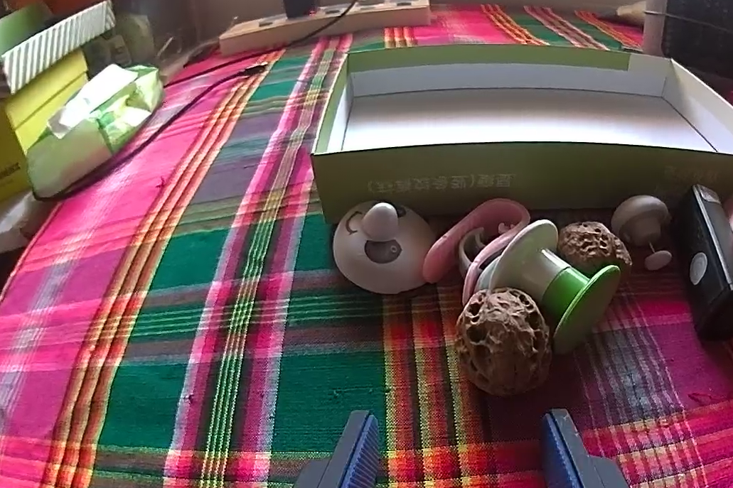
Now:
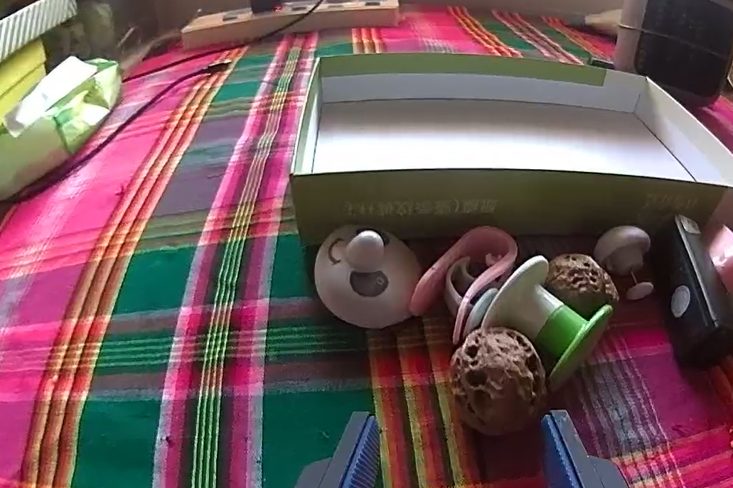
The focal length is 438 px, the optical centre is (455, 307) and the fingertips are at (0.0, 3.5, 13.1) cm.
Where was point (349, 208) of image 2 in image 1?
[369, 185]
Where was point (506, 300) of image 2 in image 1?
[510, 261]
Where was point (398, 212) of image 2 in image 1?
[416, 188]
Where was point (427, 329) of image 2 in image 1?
[441, 296]
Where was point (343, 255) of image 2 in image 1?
[359, 226]
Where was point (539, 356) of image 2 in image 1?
[542, 315]
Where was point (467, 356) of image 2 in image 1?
[469, 314]
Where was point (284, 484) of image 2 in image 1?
[293, 441]
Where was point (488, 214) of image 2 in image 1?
[504, 189]
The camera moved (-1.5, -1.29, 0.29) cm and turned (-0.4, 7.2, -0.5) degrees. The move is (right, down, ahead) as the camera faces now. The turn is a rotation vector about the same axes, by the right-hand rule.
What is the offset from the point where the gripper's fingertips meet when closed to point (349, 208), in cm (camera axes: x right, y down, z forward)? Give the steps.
In image 1: (369, 185)
Lens distortion: small
Corrected for the turn = (369, 185) rotated by (0.4, -7.2, 0.5) degrees = (311, 177)
Parallax in x = 311 - 349 = -38 px
Pixels from centre = 311 - 455 = -144 px
Depth = (focal length * move right - pixels from centre * move ahead) / parallax = (438 * (-1.5) - (-144) * 0.29) / (-38) = (-657 - (-41.76)) / (-38) = -615.24 / (-38) = 16.2 cm
Right of the camera ≈ -4.1 cm
Down from the camera ≈ -3.8 cm
Offset = (right, down, depth) - fingertips = (-4.1, -3.8, 16.2) - (0.0, 3.5, 13.1) = (-4.1, -7.3, 3.1) cm
Between the fingers? no
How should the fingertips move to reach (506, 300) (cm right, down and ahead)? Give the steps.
In image 1: (510, 261)
Lens distortion: small
Corrected for the turn = (510, 261) rotated by (0.4, -7.2, 0.5) degrees = (455, 259)
Parallax in x = 455 - 506 = -51 px
Pixels from centre = 455 - 455 = 0 px
Depth = (focal length * move right - pixels from centre * move ahead) / parallax = (438 * (-1.5) - 0 * 0.29) / (-51) = (-657 - 0) / (-51) = -657 / (-51) = 12.9 cm
Right of the camera = (x - centre x) * depth / focal length = (506 - 455) * 12.9 / 438 = 1.5 cm
Down from the camera = (y - centre y) * depth / focal length = (300 - 307) * 12.9 / 438 = -0.2 cm
Offset = (right, down, depth) - fingertips = (1.5, -0.2, 12.9) - (0.0, 3.5, 13.1) = (1.5, -3.7, -0.2) cm
Between the fingers? no
